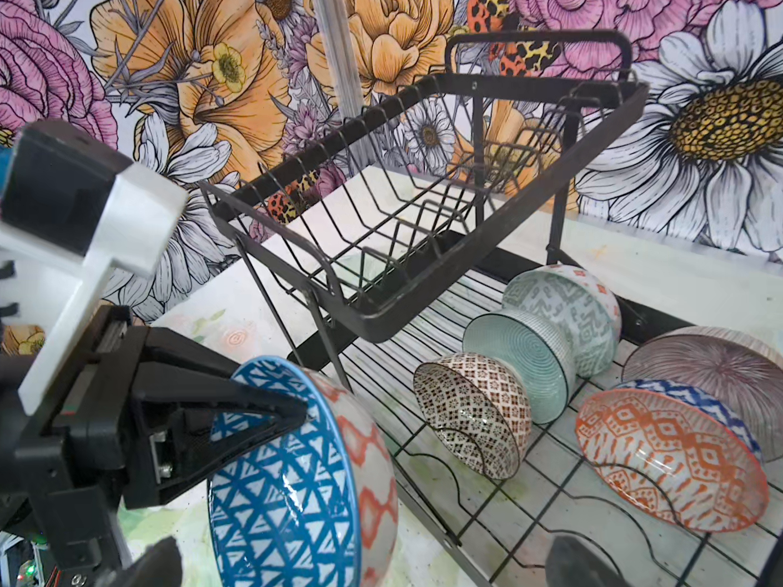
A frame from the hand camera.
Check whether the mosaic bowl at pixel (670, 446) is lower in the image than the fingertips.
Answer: no
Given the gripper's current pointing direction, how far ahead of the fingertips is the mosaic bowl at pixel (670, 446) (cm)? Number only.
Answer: 17.8
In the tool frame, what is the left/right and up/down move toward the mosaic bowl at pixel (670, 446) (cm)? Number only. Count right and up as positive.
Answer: +25.7, -12.2
